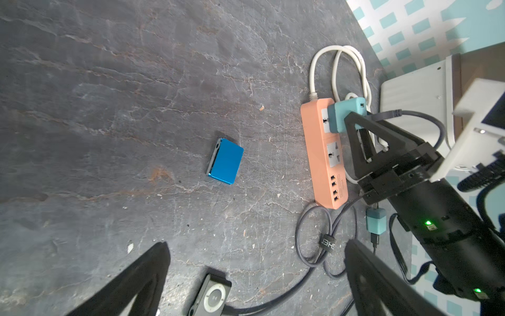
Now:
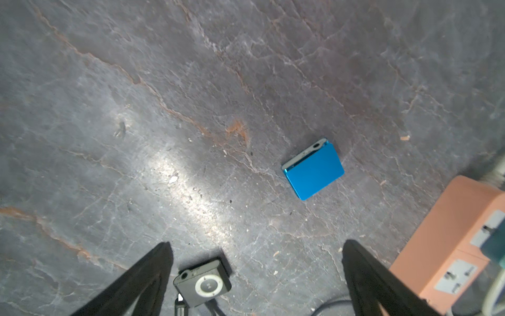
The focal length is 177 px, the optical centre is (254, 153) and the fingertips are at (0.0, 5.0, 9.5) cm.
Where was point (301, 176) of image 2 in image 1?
[221, 170]
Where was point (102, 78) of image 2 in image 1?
[3, 218]
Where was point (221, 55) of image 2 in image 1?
[111, 133]
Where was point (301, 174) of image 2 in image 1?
[221, 169]
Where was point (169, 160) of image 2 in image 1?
[116, 236]
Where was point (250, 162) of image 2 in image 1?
[182, 187]
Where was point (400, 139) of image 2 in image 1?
[260, 110]
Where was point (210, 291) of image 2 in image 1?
[218, 300]
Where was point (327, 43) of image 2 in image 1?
[180, 85]
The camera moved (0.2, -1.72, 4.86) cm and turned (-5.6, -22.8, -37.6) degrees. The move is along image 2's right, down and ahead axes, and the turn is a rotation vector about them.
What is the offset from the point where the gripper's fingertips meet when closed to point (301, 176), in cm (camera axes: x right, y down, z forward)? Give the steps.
In image 1: (221, 170)
Lens distortion: small
Corrected for the turn = (221, 170) rotated by (5.6, 22.8, 37.6) degrees = (289, 153)
Disparity in y = 153 - 176 = -23 px
Pixels from centre = 153 - 153 = 0 px
Depth = (focal length · move down - pixels from centre · move ahead) / disparity = (177 · (-1.72) - 0 · 4.86) / (-23) = (-304.44 - 0) / (-23) = -304.44 / (-23) = 13.2 cm
Right of the camera = (x - centre x) · depth / focal length = (301 - 254) · 13.2 / 177 = 3.5 cm
Down from the camera = (y - centre y) · depth / focal length = (176 - 153) · 13.2 / 177 = 1.7 cm
From the fingertips = (right, down, depth) - fingertips = (3.5, 1.7, 13.2) - (0.0, 5.0, 9.5) = (3.5, -3.3, 3.7) cm
Would the fingertips close on that exact spot? no
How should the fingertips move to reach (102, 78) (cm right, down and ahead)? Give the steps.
In image 1: (3, 218)
Lens distortion: small
Corrected for the turn = (3, 218) rotated by (5.6, 22.8, 37.6) degrees = (152, 88)
Disparity in x = 152 - 102 = 50 px
Pixels from centre = 152 - 254 = -102 px
Depth = (focal length · move right - pixels from centre · move ahead) / disparity = (177 · 0.2 - (-102) · 4.86) / 50 = (35.4 - (-495.72)) / 50 = 531.12 / 50 = 10.6 cm
Right of the camera ≈ -9.1 cm
Down from the camera ≈ -4.2 cm
From the fingertips = (right, down, depth) - fingertips = (-9.1, -4.2, 10.6) - (0.0, 5.0, 9.5) = (-9.1, -9.2, 1.1) cm
Would the fingertips close on that exact spot? no
